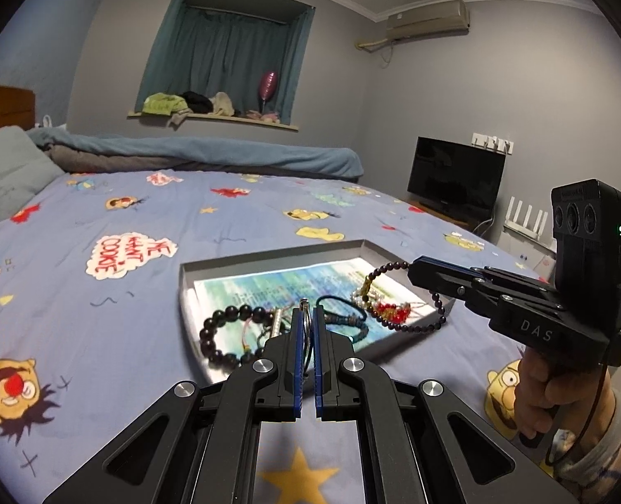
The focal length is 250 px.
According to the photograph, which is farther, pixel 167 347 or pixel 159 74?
pixel 159 74

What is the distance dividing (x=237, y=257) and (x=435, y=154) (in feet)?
5.538

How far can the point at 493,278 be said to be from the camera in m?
0.152

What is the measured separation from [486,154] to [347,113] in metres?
1.664

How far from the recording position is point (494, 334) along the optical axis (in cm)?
26.4

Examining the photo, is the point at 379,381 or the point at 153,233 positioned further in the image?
the point at 153,233

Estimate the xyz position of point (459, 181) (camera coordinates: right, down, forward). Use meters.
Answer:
(0.954, -0.455, 1.390)

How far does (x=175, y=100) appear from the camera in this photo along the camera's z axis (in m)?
1.641

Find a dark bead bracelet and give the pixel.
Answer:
(417, 307)

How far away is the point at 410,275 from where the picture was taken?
6.48 inches

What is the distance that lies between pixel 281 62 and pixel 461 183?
227.1 centimetres

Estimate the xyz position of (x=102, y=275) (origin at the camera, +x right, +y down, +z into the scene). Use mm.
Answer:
(-274, 30, 252)

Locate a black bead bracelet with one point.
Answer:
[227,332]

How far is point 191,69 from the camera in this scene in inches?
78.10

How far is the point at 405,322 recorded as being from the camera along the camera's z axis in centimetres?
27.5

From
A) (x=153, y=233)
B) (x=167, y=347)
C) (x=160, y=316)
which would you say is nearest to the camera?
(x=167, y=347)

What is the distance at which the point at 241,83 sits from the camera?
92.14 inches

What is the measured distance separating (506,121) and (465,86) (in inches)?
18.40

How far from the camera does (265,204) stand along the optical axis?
67.6cm
